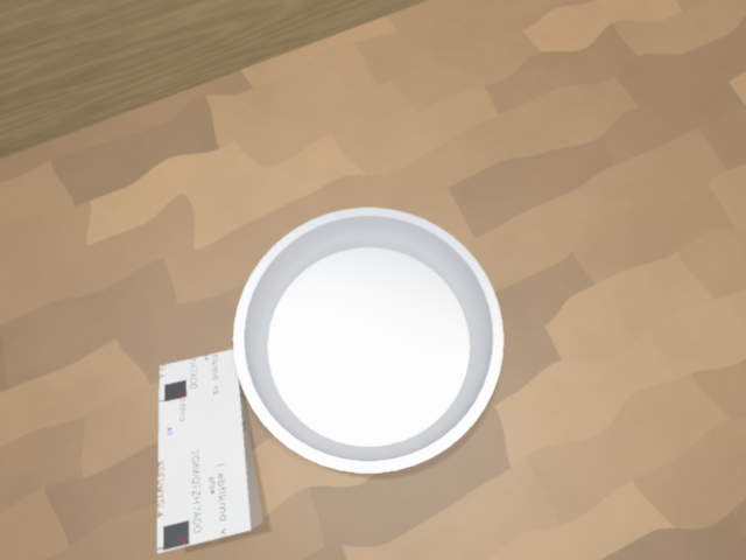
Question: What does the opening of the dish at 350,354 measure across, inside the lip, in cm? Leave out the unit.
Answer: 12

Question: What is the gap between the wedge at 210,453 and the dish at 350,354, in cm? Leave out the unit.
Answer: 1

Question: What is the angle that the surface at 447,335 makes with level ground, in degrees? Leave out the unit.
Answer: 0

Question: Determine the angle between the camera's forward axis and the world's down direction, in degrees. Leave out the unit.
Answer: 18

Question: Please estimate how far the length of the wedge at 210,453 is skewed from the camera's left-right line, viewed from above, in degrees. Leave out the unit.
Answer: 77

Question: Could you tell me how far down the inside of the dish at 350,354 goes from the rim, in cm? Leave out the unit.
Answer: 3

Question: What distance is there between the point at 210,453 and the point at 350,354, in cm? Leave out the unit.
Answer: 8

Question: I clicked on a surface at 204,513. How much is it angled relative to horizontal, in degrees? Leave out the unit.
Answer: 19

